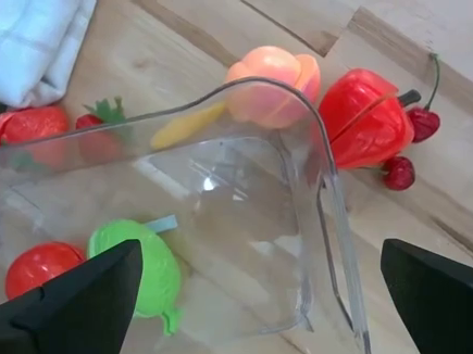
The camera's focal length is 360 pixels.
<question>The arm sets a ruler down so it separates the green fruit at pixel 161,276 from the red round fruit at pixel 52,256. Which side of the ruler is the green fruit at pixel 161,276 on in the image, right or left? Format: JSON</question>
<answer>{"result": "right"}</answer>
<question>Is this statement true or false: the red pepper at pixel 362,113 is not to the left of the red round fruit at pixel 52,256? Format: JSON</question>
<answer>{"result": "true"}</answer>
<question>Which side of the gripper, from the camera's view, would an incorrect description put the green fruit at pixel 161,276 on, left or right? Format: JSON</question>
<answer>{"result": "right"}</answer>
